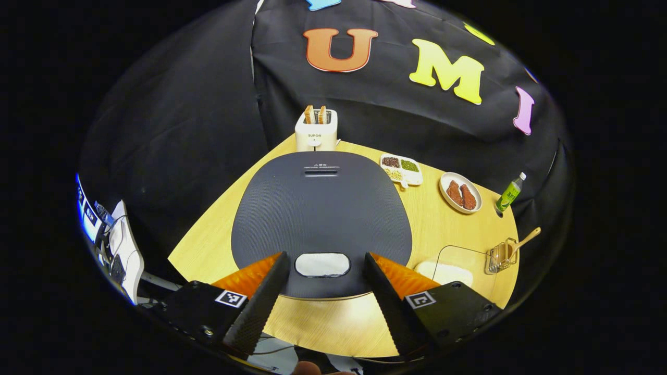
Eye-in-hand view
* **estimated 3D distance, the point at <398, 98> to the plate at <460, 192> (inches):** 20
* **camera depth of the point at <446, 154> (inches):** 26
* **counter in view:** YES
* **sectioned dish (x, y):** <400, 169>
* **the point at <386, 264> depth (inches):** 5
